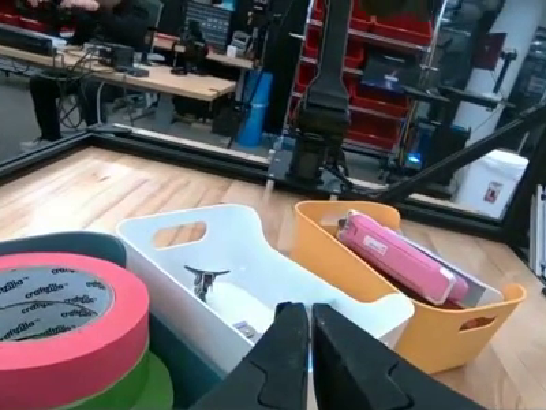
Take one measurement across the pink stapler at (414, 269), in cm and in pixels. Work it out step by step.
Physical size ≈ 14.8 cm
Endpoints: (341, 220), (459, 300)
Size in pixels = √((459 − 341)² + (300 − 220)²) = 143 px
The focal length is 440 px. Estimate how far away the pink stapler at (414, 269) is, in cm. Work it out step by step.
Distance = focal length × physical size / size in pixels = 440 × 14.8 / 143 = 45.5 cm
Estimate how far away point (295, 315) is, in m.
0.099
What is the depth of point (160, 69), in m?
2.412
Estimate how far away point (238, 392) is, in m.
0.064
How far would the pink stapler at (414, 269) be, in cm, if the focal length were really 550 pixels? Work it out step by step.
Distance = focal length × physical size / size in pixels = 550 × 14.8 / 143 = 56.9 cm
